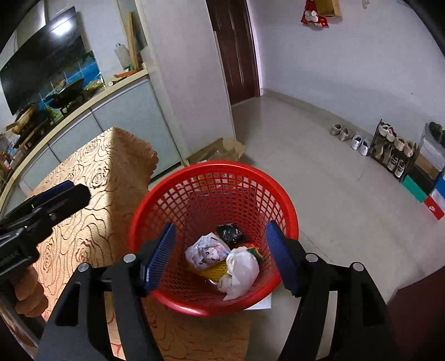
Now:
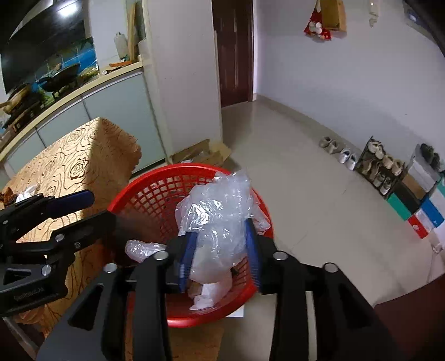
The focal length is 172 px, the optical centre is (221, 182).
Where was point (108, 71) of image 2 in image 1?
[114, 82]
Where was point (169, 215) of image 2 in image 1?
[195, 214]
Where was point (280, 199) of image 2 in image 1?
[298, 191]
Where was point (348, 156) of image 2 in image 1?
[360, 142]
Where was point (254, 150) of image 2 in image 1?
[268, 144]
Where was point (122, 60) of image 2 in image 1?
[126, 69]
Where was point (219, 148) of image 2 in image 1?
[234, 145]
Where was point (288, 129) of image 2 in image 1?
[298, 121]
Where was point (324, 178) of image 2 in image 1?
[338, 166]
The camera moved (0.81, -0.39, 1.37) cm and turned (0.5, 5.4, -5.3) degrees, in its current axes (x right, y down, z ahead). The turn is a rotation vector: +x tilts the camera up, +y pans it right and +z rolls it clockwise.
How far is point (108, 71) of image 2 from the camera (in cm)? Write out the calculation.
Same point in image 1: (114, 82)
Lens distortion: too large to triangulate
Depth by eye ≈ 68.6 cm
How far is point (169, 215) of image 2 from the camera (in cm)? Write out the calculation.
Same point in image 1: (195, 214)
Lens distortion: small
Without the rotation = (195, 214) rotated by (-0.5, -5.4, 5.3) degrees = (175, 213)
Shift in x = 175 - 169 = 6 px, too small to triangulate
Depth by eye ≈ 26.3 cm
